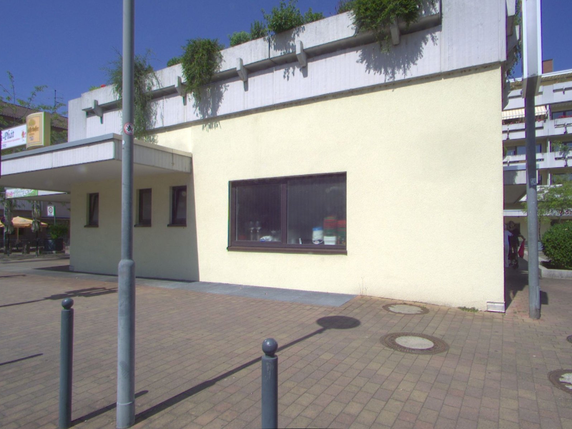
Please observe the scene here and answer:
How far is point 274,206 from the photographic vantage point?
37.7 feet

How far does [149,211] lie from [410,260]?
23.3 feet

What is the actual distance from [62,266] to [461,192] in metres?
12.6

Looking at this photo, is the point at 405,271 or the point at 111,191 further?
the point at 111,191

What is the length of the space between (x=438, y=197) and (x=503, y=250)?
129 cm

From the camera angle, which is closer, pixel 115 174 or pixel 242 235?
pixel 242 235

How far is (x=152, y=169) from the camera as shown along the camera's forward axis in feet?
28.5

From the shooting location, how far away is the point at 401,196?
633 centimetres

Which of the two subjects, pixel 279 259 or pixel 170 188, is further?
pixel 170 188

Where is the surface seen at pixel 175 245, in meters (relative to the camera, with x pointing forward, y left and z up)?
(9.15, 2.85, -0.76)

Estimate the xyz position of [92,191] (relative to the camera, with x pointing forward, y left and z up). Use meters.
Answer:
(11.02, 5.92, 0.69)

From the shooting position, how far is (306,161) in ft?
23.9

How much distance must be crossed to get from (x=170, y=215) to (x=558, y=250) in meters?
11.0

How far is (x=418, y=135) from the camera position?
6207 mm

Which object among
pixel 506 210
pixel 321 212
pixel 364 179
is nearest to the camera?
pixel 506 210

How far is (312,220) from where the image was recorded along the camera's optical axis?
7.32 meters

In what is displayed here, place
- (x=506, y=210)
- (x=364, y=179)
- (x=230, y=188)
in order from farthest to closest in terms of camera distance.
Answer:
(x=230, y=188) → (x=364, y=179) → (x=506, y=210)

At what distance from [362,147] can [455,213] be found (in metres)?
2.05

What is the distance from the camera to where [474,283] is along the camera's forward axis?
5.67 m

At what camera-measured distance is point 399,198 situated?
6333 mm

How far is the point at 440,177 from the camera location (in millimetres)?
6010

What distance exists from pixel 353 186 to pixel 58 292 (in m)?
6.40

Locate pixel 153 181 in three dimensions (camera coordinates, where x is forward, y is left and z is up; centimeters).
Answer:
(965, 356, 84)
